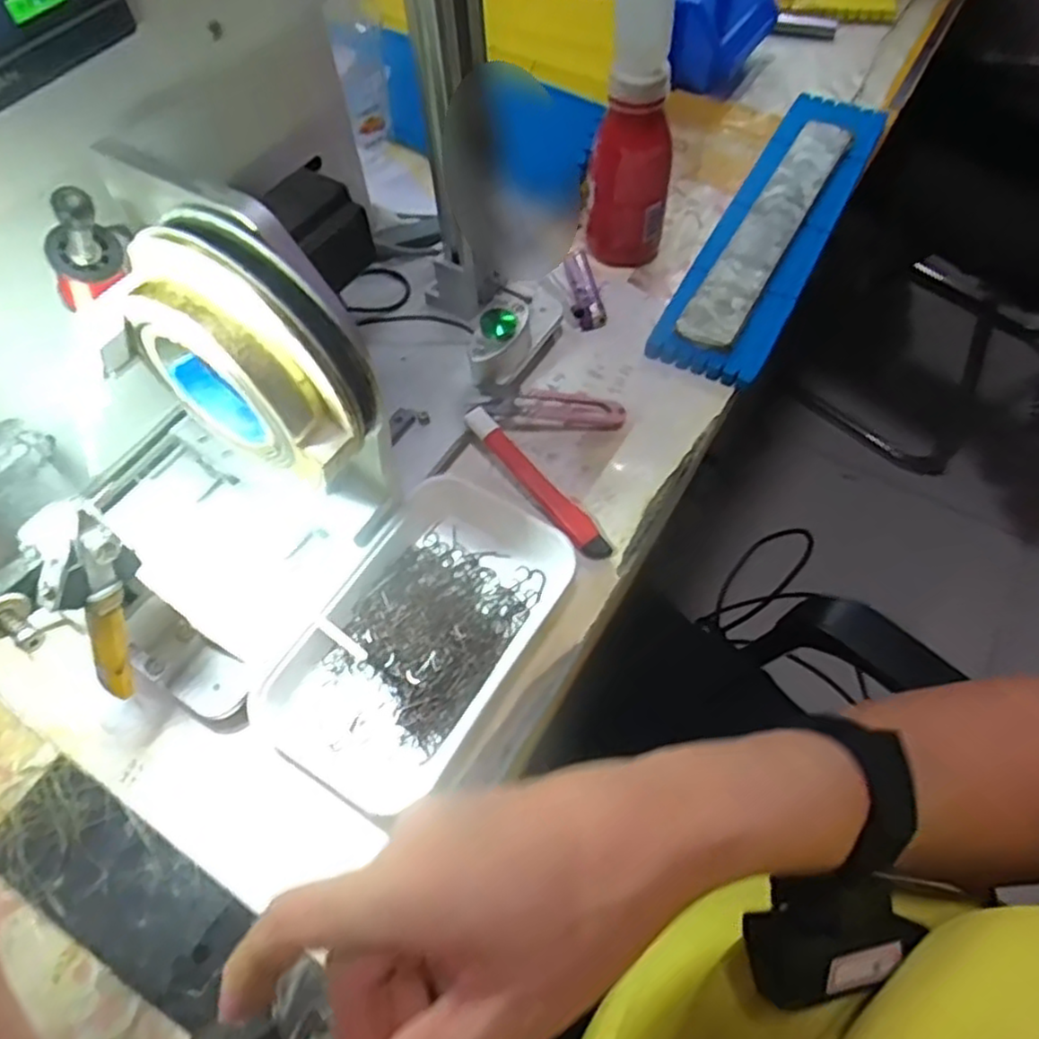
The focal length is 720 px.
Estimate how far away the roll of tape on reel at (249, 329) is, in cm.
29.4
